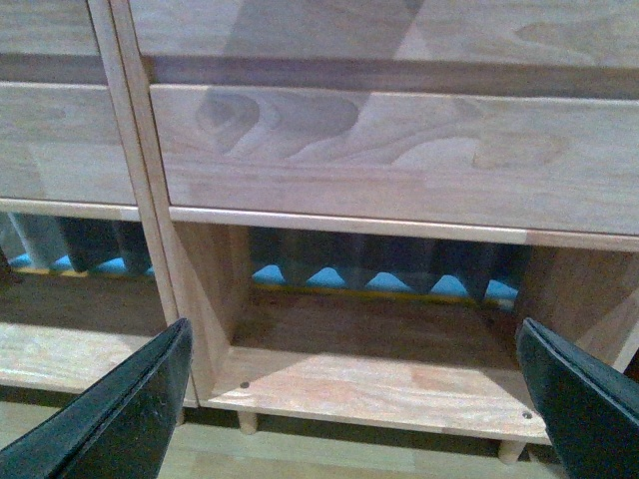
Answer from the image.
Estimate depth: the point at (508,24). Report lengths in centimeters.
Around 32.3 cm.
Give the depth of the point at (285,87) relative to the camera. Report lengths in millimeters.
Depth: 375 mm.
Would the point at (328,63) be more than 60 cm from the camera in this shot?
No.
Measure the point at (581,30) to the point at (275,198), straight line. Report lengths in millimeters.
Approximately 318 mm.
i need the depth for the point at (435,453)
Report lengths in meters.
Looks like 0.734 m.
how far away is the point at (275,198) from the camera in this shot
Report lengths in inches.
17.7 in or so.
